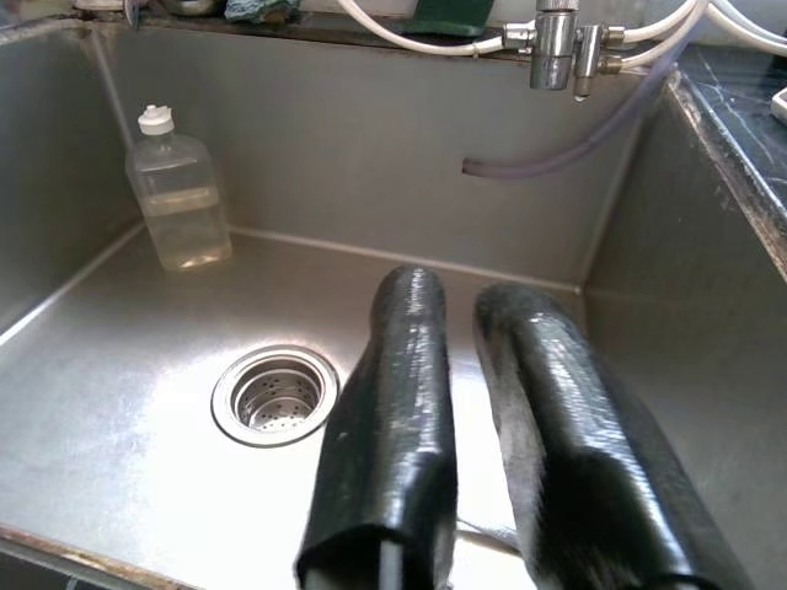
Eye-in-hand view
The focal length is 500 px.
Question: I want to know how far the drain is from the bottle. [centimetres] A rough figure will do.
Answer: distance from the drain to the bottle is roughly 22 centimetres

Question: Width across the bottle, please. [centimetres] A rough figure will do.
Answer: To fit around the bottle, the fingers should spread 8 centimetres.

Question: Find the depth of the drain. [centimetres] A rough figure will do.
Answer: From where the picture was taken, the drain is about 43 centimetres away.

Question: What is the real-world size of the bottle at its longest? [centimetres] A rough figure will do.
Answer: In the real world, the longest dimension of the bottle is about 17 centimetres.

